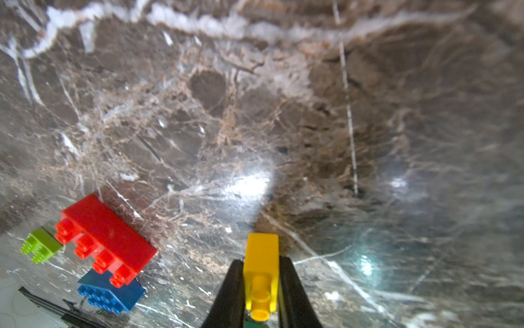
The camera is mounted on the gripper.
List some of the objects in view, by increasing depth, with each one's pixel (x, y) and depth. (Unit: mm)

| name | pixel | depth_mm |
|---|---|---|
| red toy brick | [97, 232] | 128 |
| blue toy brick | [99, 292] | 178 |

